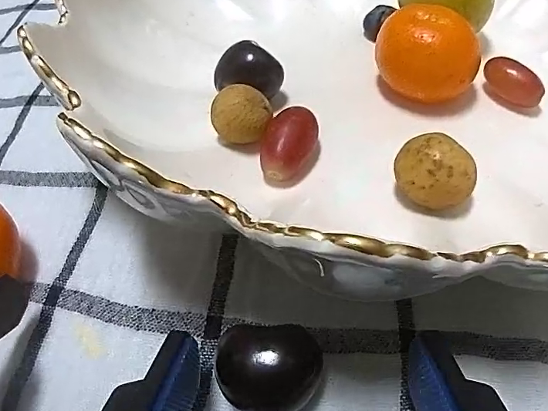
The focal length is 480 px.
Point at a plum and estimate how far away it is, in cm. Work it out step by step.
Location: (270, 373)
Opposite edges: (215, 372), (323, 374)
Size in pixels = sqrt((323 - 215)^2 + (374 - 372)^2) = 108 px
True size: about 2.8 cm
Depth = focal length * true size / size in pixels = 480 * 2.8 / 108 = 12.4 cm
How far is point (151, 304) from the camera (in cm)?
14.6
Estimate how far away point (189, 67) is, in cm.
20.7
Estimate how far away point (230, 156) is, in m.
0.17
